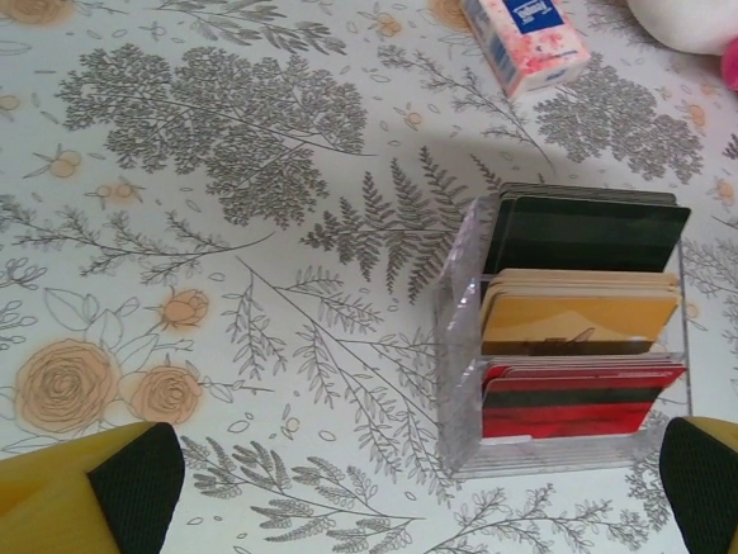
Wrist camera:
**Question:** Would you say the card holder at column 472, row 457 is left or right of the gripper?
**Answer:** Right.

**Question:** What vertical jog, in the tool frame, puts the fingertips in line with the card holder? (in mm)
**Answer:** 94 millimetres down.

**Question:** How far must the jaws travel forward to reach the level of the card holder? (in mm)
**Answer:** About 83 millimetres.

